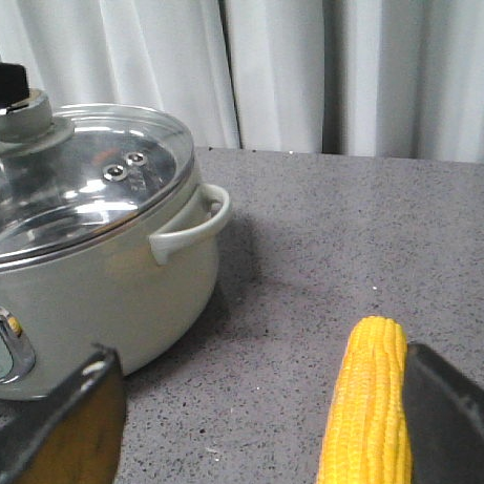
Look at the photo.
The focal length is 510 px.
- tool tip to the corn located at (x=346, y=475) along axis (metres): 0.109
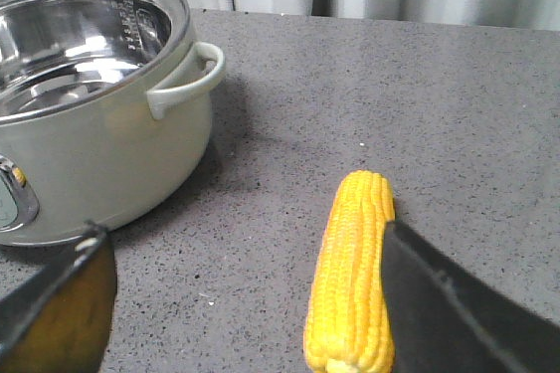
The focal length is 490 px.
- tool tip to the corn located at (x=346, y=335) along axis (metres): 0.105
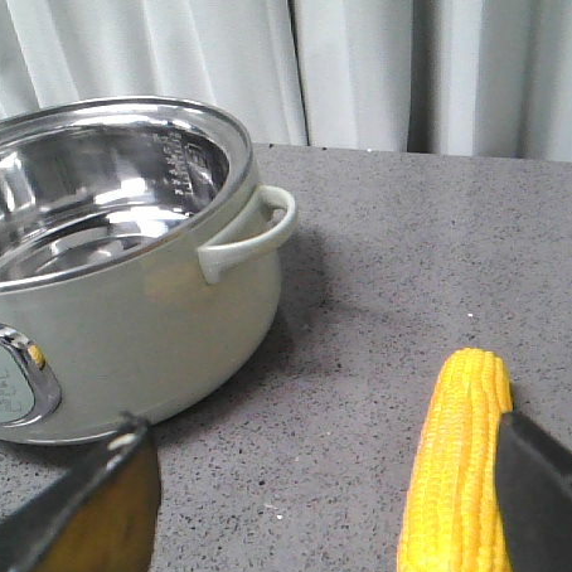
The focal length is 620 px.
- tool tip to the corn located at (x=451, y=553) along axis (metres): 0.106
